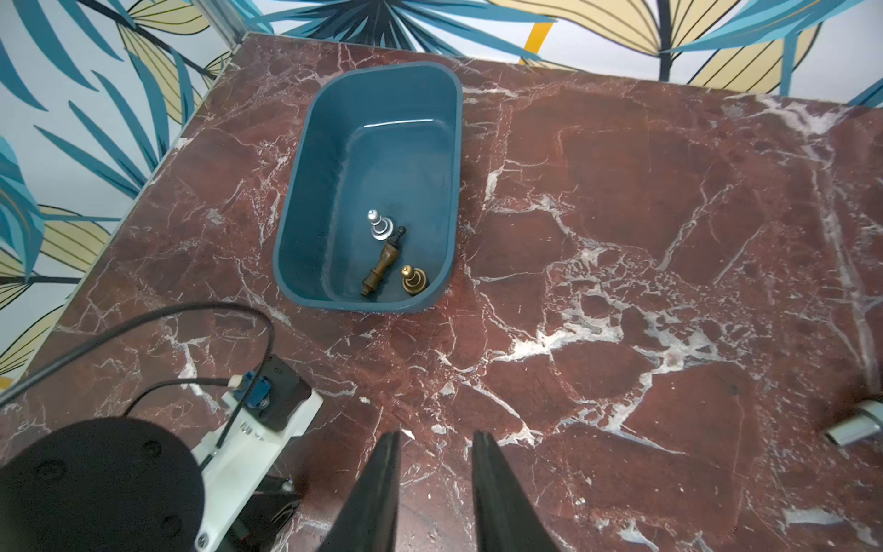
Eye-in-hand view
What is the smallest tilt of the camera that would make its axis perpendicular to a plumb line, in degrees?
69 deg
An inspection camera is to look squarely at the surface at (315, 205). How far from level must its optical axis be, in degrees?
8 deg
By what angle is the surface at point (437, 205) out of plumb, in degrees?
89 deg
